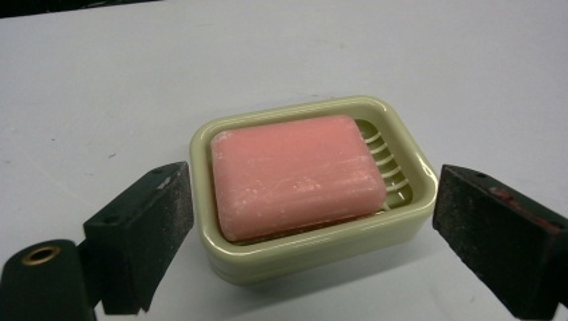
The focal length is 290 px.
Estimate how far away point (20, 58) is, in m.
0.24
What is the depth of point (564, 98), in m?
0.24
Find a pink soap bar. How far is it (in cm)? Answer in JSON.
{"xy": [299, 179], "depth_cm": 12.8}
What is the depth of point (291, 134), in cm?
14.1
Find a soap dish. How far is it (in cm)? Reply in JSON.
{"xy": [251, 264], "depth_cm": 12.5}
